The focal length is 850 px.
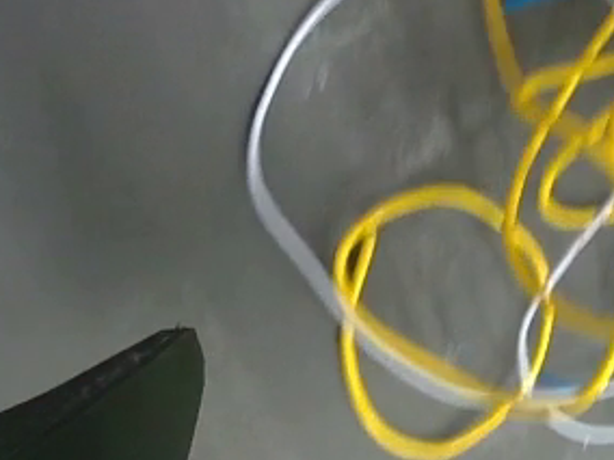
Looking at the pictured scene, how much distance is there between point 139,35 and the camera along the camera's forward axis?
0.562ft

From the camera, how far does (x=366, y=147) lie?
7.55 inches

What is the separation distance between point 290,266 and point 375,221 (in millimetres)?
22

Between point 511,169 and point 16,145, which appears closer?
point 16,145

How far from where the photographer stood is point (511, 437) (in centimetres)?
22.8

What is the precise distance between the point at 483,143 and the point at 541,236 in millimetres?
31

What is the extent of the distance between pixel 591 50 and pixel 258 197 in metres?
0.09

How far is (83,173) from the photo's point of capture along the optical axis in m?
0.17

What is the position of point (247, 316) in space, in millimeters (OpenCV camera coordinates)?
(-13, 20, 194)

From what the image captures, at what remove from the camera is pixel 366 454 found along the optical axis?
0.705 ft

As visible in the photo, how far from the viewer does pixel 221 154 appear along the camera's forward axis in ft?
0.60

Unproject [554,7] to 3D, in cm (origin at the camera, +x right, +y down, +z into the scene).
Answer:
(5.9, -5.3, 19.6)

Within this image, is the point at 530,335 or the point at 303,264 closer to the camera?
the point at 303,264

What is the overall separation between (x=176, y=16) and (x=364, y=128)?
47 millimetres

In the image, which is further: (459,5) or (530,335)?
(530,335)

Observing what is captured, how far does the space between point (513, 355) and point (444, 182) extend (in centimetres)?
5.4

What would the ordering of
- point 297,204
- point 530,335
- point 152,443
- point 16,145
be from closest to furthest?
point 152,443
point 16,145
point 297,204
point 530,335

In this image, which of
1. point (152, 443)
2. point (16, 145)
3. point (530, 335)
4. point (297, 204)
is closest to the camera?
point (152, 443)

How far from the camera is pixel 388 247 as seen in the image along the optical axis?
0.657ft

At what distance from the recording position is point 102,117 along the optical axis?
0.570 ft

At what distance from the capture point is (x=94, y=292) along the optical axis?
0.18 metres

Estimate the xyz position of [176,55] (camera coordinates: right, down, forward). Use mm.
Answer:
(-25, -35, 174)

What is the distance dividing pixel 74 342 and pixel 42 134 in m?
0.04
